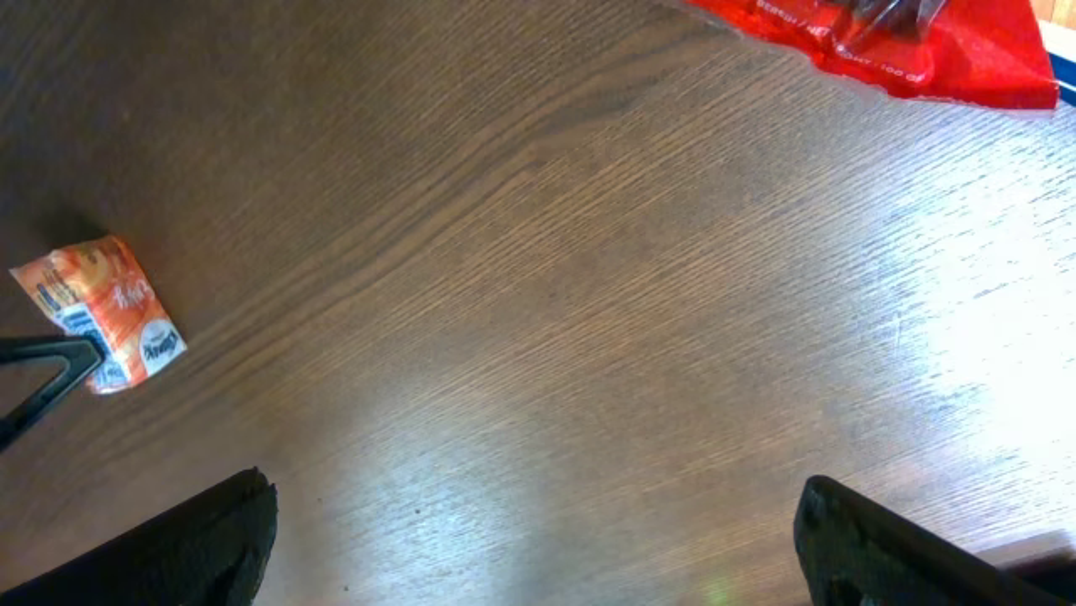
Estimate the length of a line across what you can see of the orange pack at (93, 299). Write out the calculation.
Actual size ≈ 7.6 cm
Opposite edges: (63, 250), (143, 379)
Apparent size = √((143 − 63)² + (379 − 250)²) = 152 px
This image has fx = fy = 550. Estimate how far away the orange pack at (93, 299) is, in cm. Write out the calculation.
Distance from the camera = focal length × actual size ÷ apparent size = 550 × 7.6 ÷ 152 = 27.5 cm
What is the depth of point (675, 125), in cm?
22.6
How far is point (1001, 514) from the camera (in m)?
0.274
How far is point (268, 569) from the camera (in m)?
0.398
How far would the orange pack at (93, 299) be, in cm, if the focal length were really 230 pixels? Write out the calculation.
Distance from the camera = focal length × actual size ÷ apparent size = 230 × 7.6 ÷ 152 = 11.5 cm
